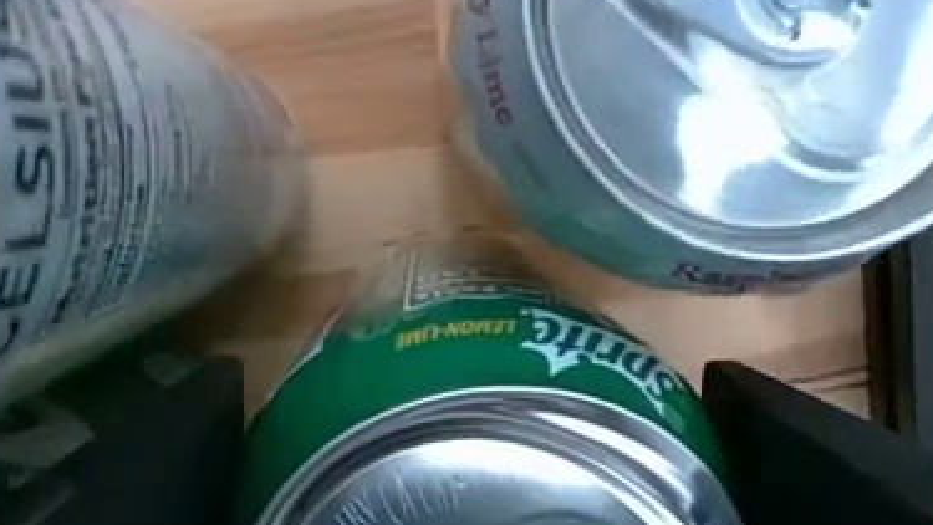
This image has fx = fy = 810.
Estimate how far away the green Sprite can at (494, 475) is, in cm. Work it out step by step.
Physical size ≈ 4.8 cm
Edge pixels: (245, 475), (722, 475)
Size in pixels = 722 - 245 = 477 px
Depth = focal length · physical size / size in pixels = 810 · 4.8 / 477 = 8.2 cm
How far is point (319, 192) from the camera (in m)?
0.200
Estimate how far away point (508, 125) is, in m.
0.086
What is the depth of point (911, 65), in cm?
7.6
